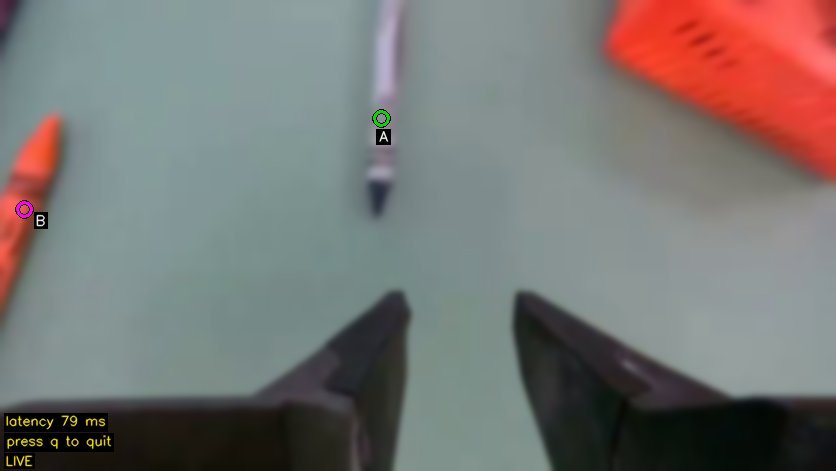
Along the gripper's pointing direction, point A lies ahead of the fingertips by 4.7 centimetres.
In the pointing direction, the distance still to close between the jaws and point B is 1.4 centimetres.
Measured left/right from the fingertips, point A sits 2.3 centimetres to the left.
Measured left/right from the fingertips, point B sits 11.9 centimetres to the left.
